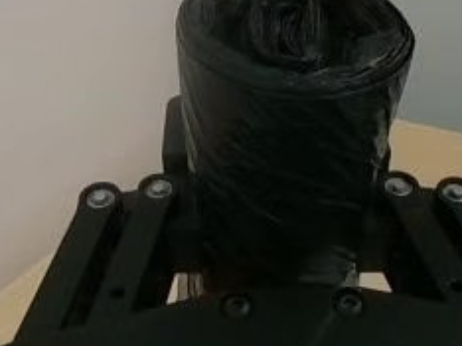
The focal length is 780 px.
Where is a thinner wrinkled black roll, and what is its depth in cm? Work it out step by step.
Position in the image: (283, 129)
Edges: (185, 126), (394, 115)
Apparent span = √((394 - 185)² + (126 - 115)²) = 209 px
Physical span ≈ 3.9 cm
Distance from the camera = focal length · physical span / apparent span = 780 · 3.9 / 209 = 14.6 cm
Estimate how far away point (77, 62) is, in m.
0.516
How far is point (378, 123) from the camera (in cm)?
14.3
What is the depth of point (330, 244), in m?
0.151
